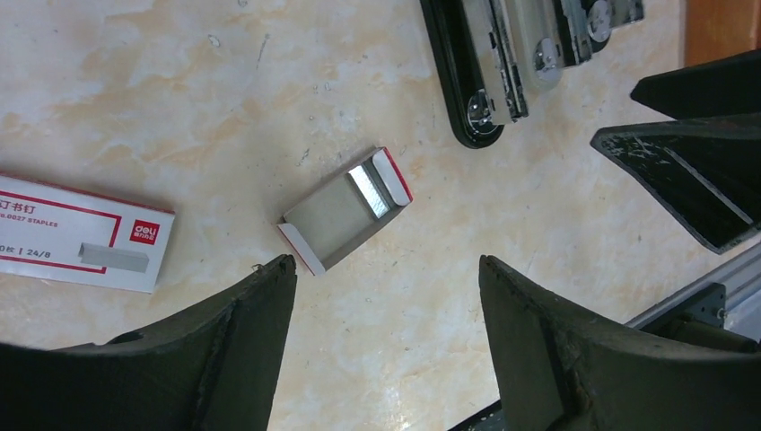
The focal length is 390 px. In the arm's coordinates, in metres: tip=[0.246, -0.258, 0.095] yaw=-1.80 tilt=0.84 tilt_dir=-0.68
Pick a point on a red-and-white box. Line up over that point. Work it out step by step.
Red-and-white box: at (80, 237)
Going straight down, the gripper lands at: (325, 231)
Offset right in the image ≈ -0.111 m
Offset up in the image ≈ 0.008 m
Image right, in the arm's axes = (cos(yaw), sin(yaw)) = (cos(-1.80), sin(-1.80)) = (-0.227, -0.974)
Image up, in the arm's axes = (-sin(yaw), cos(yaw)) = (0.974, -0.227)
Move = offset right × image right + offset up × image up = -0.111 × (-0.227, -0.974) + 0.008 × (0.974, -0.227) = (0.033, 0.106) m
Target = tip + move = (0.246, -0.258) + (0.033, 0.106) = (0.279, -0.152) m
Length of the move = √(0.033² + 0.106²) = 0.111 m
Lined up already (within 0.02 m)? 0.111 ≥ 0.02, so no
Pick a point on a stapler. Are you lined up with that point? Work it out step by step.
Stapler: at (505, 42)
Going straight down, the gripper lands at: (325, 231)
Offset right in the image ≈ 0.096 m
Offset up in the image ≈ 0.108 m
Image right, in the arm's axes = (cos(yaw), sin(yaw)) = (cos(-1.80), sin(-1.80)) = (-0.227, -0.974)
Image up, in the arm's axes = (-sin(yaw), cos(yaw)) = (0.974, -0.227)
Move = offset right × image right + offset up × image up = 0.096 × (-0.227, -0.974) + 0.108 × (0.974, -0.227) = (0.083, -0.118) m
Target = tip + move = (0.246, -0.258) + (0.083, -0.118) = (0.329, -0.376) m
Length of the move = √(0.083² + (-0.118)²) = 0.144 m
Lined up (within 0.02 m)? 0.144 ≥ 0.02, so no
